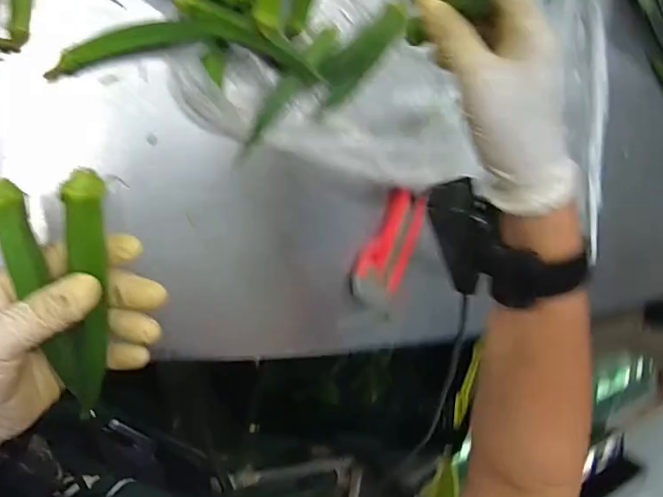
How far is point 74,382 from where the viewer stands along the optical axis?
248mm

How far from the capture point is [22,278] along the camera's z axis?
215 millimetres

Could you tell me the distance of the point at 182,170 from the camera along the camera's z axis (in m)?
0.374

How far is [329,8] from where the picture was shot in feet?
1.349

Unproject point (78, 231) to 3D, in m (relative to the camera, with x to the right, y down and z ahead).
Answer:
(-0.111, -0.007, 0.219)

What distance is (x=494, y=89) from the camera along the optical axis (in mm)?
244

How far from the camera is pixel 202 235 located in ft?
1.269

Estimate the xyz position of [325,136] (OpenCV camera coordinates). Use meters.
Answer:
(-0.003, -0.086, 0.415)

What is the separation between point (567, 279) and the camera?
0.898 ft

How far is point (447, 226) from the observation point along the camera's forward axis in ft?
1.051

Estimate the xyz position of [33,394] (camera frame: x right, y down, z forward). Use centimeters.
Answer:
(-14.3, 7.7, 23.2)

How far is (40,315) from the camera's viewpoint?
0.679 feet
